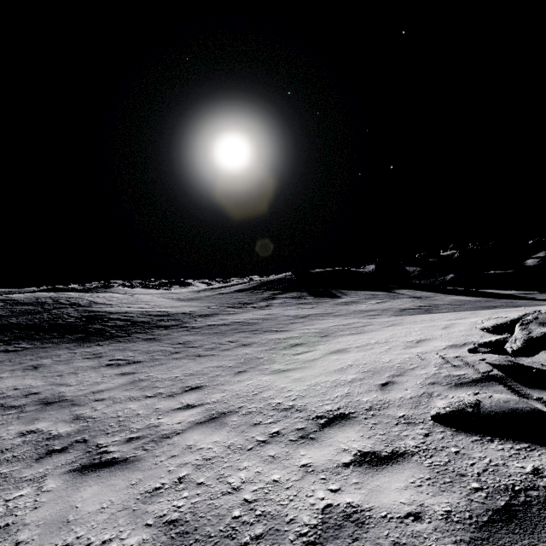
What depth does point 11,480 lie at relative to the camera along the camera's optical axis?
4078 mm

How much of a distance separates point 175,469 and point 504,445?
3751mm

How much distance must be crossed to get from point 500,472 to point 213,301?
957 inches

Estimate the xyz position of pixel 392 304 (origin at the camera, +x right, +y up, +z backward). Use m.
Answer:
(7.41, -1.94, -17.00)

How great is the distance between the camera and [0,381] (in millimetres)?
8703

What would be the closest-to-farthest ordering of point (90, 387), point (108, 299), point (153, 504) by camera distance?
point (153, 504), point (90, 387), point (108, 299)

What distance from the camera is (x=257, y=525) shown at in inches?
94.9

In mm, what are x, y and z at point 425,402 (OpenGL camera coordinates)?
(2167, -1839, -3885)

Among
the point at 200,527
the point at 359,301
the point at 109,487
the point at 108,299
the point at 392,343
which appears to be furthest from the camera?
the point at 108,299

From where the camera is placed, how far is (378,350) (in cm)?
693

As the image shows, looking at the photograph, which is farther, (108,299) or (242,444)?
(108,299)

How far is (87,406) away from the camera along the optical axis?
646 centimetres

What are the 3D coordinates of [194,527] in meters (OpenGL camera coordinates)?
(-0.72, -2.36, -2.53)

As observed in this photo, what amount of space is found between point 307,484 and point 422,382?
277 cm

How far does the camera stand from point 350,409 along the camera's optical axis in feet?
13.7

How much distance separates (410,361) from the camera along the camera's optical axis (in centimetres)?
559

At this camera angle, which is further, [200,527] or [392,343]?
[392,343]

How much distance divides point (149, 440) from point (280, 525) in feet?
10.2

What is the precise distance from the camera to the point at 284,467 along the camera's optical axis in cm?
310

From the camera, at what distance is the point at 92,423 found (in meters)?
5.59

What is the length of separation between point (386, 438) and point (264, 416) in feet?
6.64

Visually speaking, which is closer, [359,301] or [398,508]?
[398,508]

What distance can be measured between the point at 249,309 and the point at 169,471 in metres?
17.0
